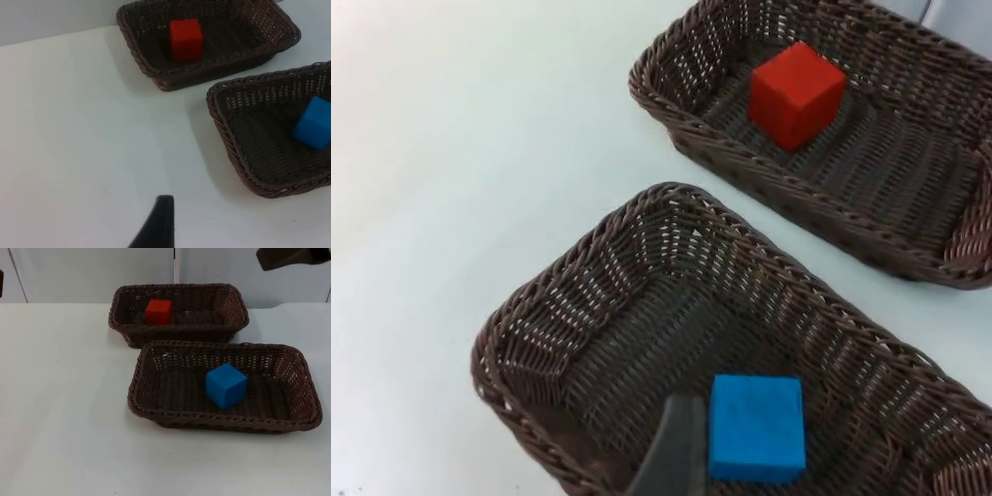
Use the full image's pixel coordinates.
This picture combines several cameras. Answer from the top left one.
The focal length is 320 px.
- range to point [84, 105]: 21 inches
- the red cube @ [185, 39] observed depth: 21 inches
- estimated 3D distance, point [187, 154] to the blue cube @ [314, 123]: 7 inches
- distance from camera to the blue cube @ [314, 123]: 18 inches
